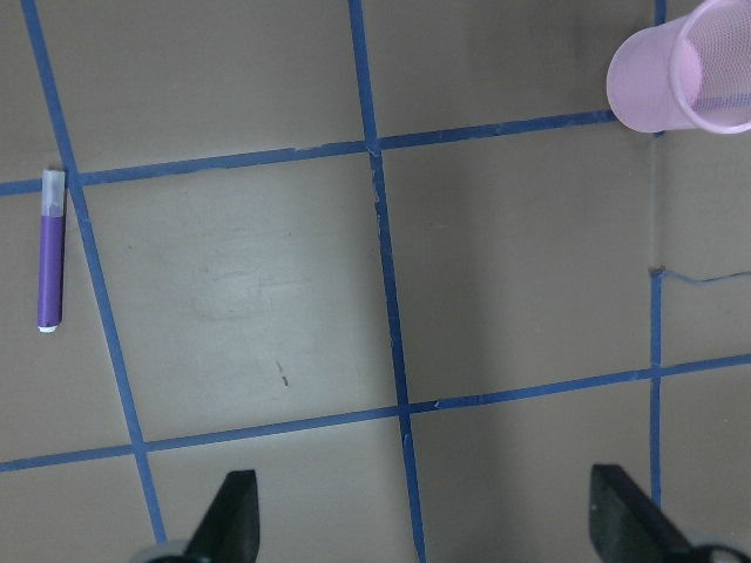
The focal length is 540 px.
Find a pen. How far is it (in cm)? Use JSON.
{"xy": [53, 178], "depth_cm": 42.5}
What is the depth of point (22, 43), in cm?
40.7
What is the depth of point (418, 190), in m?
0.46
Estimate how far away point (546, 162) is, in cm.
45.9
